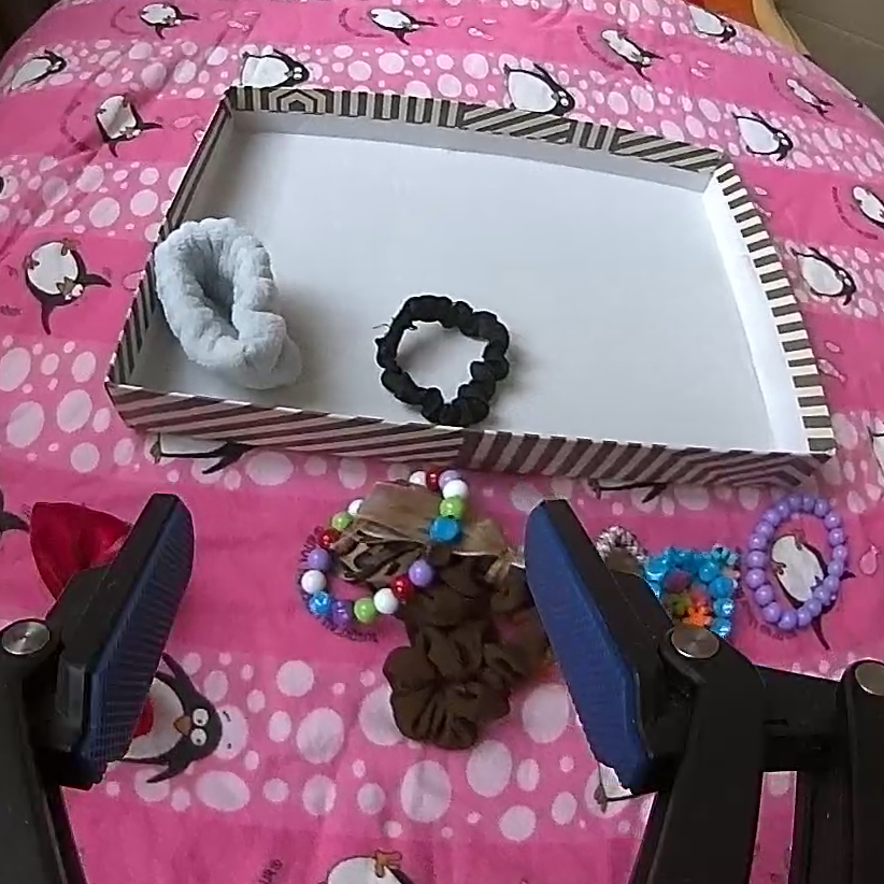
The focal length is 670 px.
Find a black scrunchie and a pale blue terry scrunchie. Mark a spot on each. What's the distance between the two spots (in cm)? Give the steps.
Black scrunchie: pixel (469, 404), depth ≈ 28.7 cm
Pale blue terry scrunchie: pixel (212, 269), depth ≈ 29.3 cm
Offset across the image ≈ 12.9 cm
Depth offset = 29.3 − 28.7 = 0.6 cm
Distance = √(offset across the image² + depth offset²) = √(12.9² + 0.6²) = 12.9 cm
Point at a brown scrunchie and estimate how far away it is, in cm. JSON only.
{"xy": [474, 633], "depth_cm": 22.4}
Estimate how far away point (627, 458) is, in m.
0.258
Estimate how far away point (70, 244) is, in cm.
34.8
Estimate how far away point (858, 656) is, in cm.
22.4
